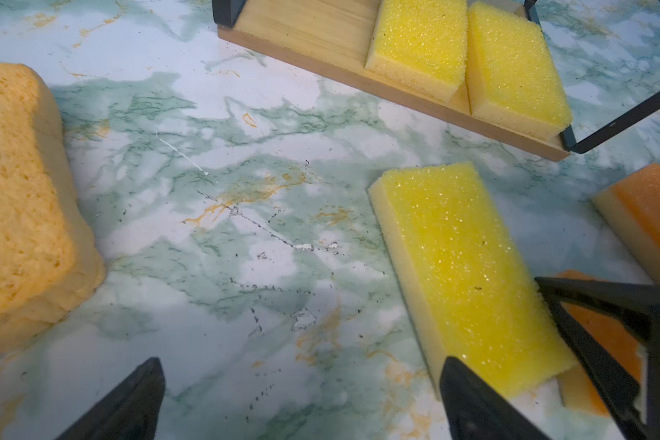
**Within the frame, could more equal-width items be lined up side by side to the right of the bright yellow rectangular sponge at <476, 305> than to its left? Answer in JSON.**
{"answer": "no"}

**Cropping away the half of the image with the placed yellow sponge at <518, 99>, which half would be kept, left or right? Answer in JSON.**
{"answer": "left"}

